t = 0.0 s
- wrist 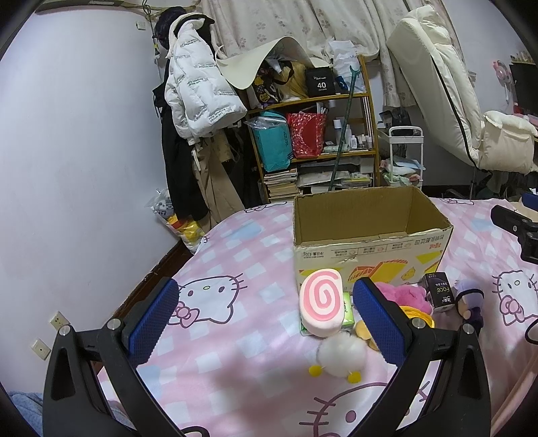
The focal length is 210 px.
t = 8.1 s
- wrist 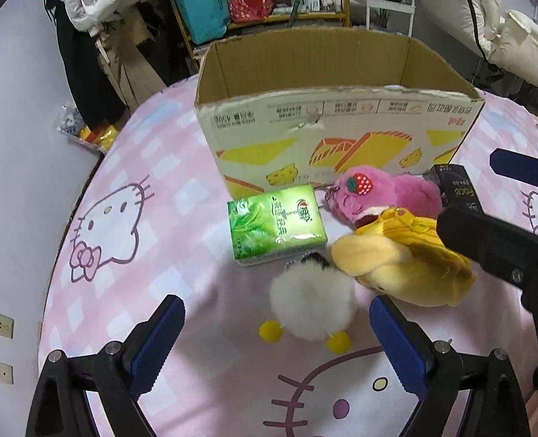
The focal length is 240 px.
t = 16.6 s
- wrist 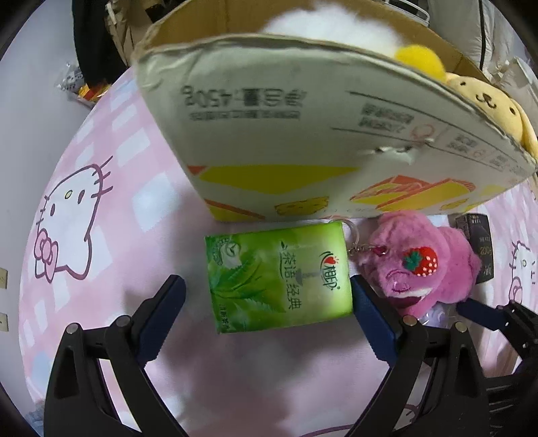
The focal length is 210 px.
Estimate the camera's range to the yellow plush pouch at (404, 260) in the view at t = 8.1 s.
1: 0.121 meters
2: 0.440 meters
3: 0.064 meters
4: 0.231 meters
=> 1
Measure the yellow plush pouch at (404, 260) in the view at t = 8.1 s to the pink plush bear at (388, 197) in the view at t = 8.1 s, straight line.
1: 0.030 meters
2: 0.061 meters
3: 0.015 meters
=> 2
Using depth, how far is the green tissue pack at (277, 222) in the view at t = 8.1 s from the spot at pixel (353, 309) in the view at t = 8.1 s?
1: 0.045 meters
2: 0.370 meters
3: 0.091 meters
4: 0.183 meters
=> 3
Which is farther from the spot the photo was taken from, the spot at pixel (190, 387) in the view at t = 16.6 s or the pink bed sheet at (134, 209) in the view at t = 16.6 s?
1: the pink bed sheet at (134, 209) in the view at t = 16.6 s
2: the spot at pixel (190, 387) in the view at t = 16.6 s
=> 1
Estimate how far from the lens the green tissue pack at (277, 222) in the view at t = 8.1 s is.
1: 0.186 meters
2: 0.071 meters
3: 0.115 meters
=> 1
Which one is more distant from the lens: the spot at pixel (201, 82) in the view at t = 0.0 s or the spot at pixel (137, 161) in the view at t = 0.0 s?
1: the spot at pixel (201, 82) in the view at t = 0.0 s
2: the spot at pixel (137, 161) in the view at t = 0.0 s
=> 2
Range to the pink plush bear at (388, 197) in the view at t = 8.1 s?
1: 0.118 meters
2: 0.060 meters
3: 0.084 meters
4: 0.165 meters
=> 4
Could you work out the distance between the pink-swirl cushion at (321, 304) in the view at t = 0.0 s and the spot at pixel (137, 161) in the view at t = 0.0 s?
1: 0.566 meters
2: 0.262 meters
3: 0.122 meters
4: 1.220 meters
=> 4
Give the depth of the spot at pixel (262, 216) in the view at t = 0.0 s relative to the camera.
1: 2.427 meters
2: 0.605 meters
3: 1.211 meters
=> 2
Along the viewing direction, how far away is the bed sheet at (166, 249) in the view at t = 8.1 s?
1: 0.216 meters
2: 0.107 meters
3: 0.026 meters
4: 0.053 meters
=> 1
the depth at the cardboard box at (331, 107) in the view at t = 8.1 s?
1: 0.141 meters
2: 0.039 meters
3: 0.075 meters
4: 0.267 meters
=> 1
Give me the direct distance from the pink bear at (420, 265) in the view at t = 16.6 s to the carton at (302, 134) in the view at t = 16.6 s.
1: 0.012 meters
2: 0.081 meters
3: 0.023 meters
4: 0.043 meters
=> 2
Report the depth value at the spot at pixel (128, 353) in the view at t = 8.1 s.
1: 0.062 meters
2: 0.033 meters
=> 1
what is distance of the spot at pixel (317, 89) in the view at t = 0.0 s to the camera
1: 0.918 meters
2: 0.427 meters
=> 1
